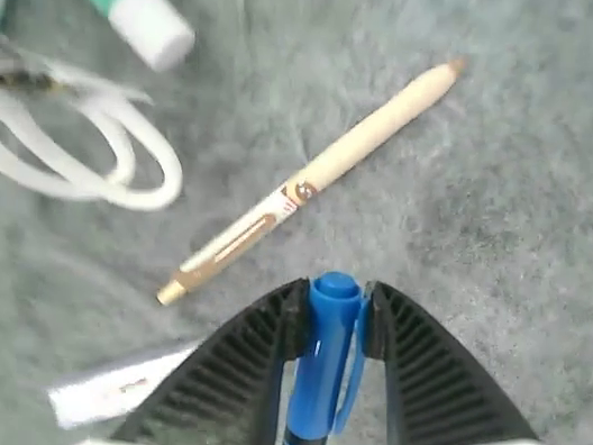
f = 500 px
Query: Measure longest side of the slim tan pen at (428, 88).
1. 27 centimetres 2. 84 centimetres 3. 48 centimetres 4. 16 centimetres
Result: 4
Query: What is the depth value of the blue pen at (338, 303)?
1. 26 centimetres 2. 13 centimetres
Result: 2
Query: Can you estimate how wide the slim tan pen at (428, 88) actually is? Roughly is fine.
Result: 1 centimetre
Query: Need depth of the slim tan pen at (428, 88) from the camera.
1. 10 centimetres 2. 20 centimetres
Result: 2
